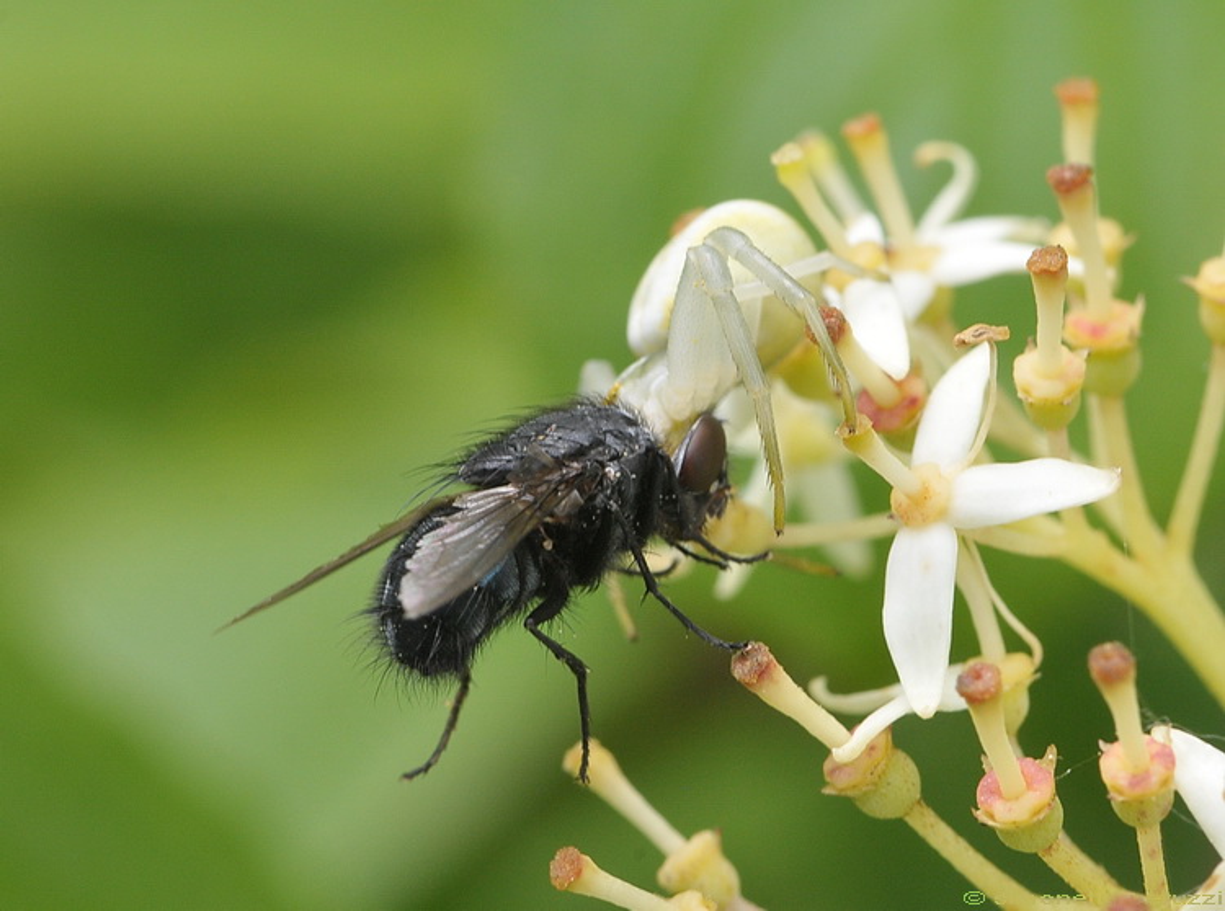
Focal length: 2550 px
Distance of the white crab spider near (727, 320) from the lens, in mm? 52 mm.
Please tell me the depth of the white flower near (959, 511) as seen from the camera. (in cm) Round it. 5 cm.
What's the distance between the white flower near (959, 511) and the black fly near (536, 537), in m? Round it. 0.01 m.
